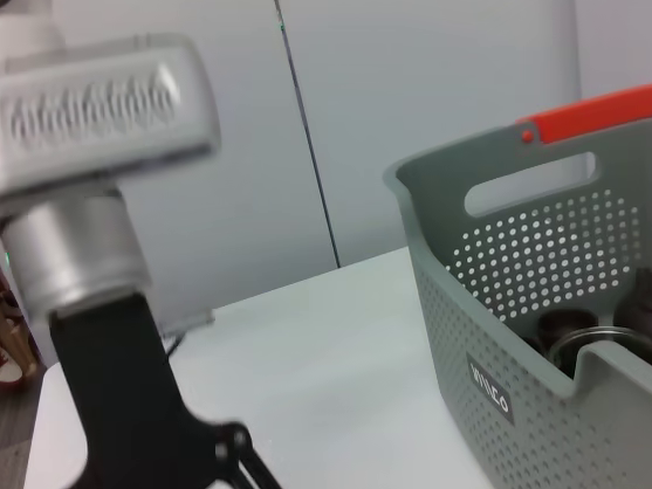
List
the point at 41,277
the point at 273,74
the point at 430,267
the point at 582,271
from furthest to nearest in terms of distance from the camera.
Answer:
the point at 273,74, the point at 582,271, the point at 430,267, the point at 41,277

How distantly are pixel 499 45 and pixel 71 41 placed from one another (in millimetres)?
484

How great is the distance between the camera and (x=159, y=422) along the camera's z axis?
328 millimetres

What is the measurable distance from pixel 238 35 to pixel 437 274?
18.65 inches

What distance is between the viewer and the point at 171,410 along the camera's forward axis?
0.33 m

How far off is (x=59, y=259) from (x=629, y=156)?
0.45m

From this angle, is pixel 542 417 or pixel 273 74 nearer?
pixel 542 417

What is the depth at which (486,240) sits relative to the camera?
0.57 metres

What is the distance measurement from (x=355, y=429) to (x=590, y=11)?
0.56 m

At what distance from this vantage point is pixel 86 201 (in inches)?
12.94

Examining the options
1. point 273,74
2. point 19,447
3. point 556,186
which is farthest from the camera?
point 19,447

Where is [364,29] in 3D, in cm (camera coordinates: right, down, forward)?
(4.4, -24.6, 81.9)

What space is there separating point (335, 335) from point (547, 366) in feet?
1.28

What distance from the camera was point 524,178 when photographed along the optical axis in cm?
92.6

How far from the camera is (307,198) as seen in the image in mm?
878

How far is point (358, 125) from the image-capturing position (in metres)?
0.86

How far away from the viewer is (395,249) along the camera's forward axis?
923mm

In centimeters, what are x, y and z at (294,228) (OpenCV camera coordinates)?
(-4.0, -2.0, 88.8)

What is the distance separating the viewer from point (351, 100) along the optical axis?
2.770 feet

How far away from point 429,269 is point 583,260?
22.2 cm

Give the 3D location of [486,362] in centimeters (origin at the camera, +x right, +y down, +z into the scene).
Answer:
(8.9, 6.5, 39.2)

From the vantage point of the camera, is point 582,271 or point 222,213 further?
point 222,213

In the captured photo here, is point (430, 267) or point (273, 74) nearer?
point (430, 267)
